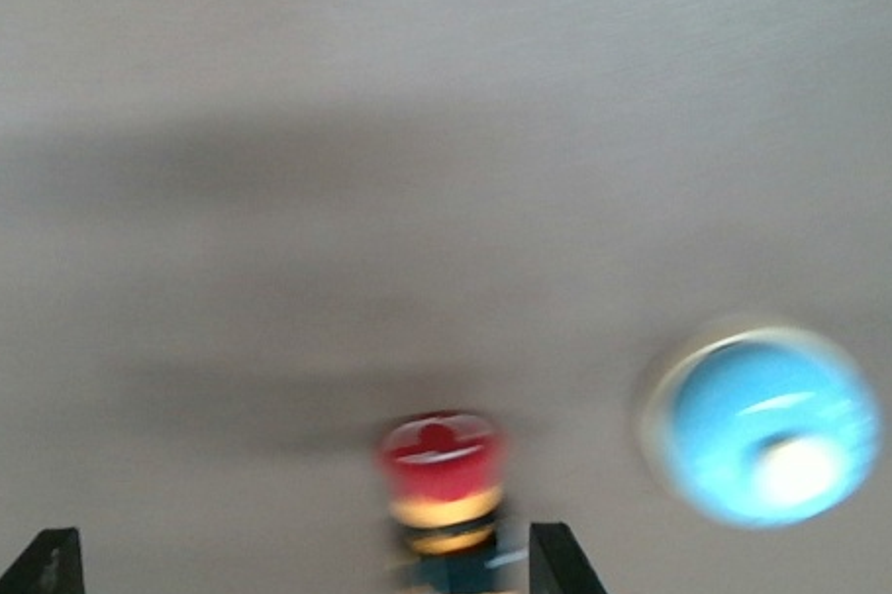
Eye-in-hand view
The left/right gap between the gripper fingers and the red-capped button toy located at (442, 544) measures 4.0 centimetres right.
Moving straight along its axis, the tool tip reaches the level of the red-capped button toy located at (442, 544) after 8.2 centimetres.
